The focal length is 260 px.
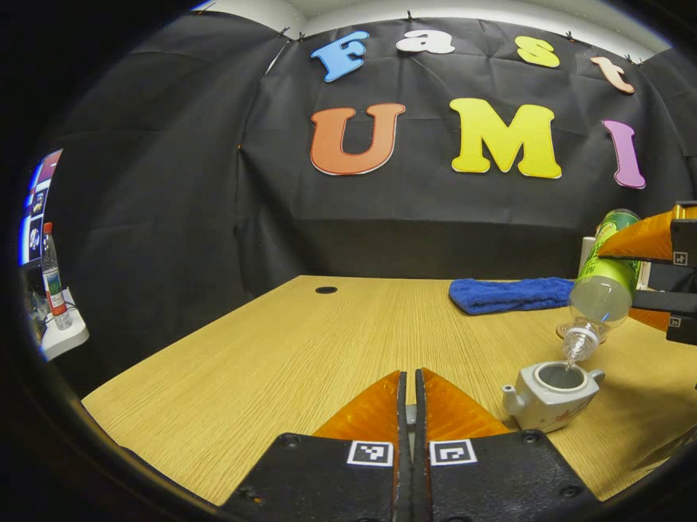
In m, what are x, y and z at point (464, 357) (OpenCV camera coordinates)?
(0.136, 0.135, 0.267)

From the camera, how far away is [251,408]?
0.194m

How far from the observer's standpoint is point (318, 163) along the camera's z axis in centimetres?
72.7

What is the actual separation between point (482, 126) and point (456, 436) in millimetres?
774

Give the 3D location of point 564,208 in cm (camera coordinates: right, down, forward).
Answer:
(57.1, -17.5, 49.5)

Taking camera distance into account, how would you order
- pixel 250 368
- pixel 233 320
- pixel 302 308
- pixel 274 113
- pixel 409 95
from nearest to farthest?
pixel 250 368, pixel 233 320, pixel 302 308, pixel 409 95, pixel 274 113

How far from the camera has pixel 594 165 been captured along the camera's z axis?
0.427 meters

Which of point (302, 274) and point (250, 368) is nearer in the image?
point (250, 368)

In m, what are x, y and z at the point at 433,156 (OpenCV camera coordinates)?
(0.216, -0.329, 0.616)

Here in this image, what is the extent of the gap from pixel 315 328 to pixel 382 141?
59.6cm

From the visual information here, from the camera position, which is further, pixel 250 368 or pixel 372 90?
pixel 372 90

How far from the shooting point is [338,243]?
0.727 meters

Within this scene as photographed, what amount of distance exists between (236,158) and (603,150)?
3.911 ft

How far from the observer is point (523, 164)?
527 mm

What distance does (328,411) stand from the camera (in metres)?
0.194

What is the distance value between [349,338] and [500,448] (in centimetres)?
30.8

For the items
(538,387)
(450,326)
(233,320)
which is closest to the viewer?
(538,387)

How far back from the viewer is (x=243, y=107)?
0.724 m

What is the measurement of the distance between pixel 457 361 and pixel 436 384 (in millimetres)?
171

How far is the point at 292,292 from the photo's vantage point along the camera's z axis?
1.996 feet

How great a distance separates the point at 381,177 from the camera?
66.9cm

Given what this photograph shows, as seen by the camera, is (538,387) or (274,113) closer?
(538,387)

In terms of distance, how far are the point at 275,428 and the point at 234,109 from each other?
1.002 m
